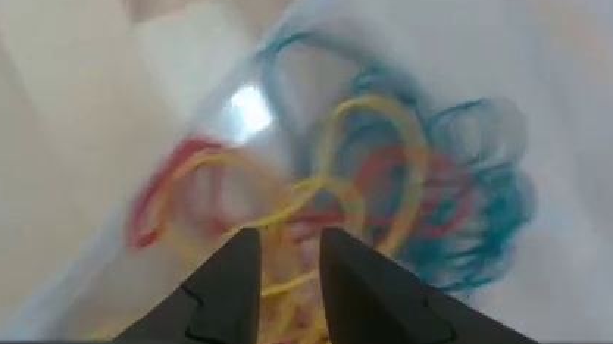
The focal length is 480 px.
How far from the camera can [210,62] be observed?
6.73 inches

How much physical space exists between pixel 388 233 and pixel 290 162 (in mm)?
48

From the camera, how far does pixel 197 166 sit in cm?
16.7

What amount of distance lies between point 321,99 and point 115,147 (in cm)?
7.9

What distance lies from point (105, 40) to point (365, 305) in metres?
0.130

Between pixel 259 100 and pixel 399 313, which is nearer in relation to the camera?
pixel 399 313

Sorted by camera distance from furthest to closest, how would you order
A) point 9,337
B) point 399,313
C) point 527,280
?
point 527,280
point 9,337
point 399,313

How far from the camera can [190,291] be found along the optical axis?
0.072 m

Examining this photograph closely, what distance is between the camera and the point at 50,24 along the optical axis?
152 millimetres

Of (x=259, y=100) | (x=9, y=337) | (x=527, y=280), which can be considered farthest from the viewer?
(x=527, y=280)

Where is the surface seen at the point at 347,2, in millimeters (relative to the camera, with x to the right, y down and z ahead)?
(16, -68, 192)

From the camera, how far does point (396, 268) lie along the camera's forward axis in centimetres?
8.7

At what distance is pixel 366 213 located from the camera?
0.189 m

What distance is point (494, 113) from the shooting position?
0.213 m

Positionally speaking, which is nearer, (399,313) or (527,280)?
(399,313)

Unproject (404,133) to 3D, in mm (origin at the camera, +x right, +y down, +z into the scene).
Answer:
(38, -16, 197)

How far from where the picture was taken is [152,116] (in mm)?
163

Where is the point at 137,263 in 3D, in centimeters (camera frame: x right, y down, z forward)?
(-5.8, 3.1, 15.8)

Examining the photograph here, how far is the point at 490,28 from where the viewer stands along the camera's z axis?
0.215 metres

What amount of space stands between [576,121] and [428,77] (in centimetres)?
7.7

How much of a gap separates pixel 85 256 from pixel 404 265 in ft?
0.390

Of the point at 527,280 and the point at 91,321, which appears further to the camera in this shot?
the point at 527,280

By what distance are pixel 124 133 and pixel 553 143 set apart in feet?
0.596
